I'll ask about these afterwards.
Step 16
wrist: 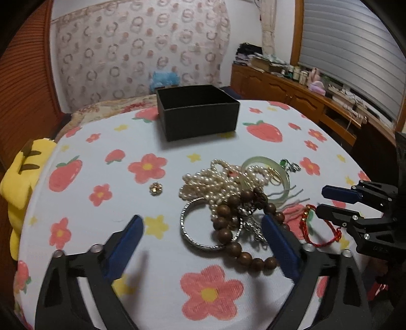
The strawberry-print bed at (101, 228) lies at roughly 13.8 cm from the camera.
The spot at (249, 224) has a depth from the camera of 14.3 cm.
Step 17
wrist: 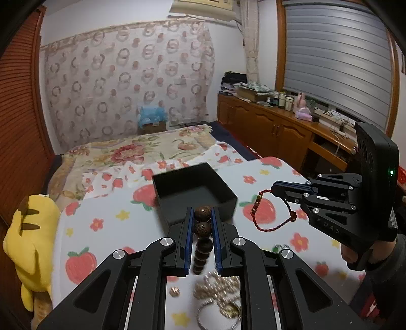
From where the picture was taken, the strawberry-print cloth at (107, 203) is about 31.4 cm away.
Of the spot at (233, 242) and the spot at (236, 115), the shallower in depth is the spot at (233, 242).
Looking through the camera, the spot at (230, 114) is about 204.4 cm away.
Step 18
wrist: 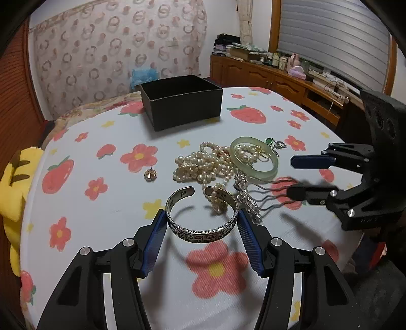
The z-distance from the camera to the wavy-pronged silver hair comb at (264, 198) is 16.6 cm.
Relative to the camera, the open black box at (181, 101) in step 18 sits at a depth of 22.7 cm.
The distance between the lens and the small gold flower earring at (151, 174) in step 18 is 18.1 cm.
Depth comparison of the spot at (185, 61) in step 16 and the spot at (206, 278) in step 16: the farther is the spot at (185, 61) in step 16.
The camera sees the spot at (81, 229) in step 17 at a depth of 24.5 cm.
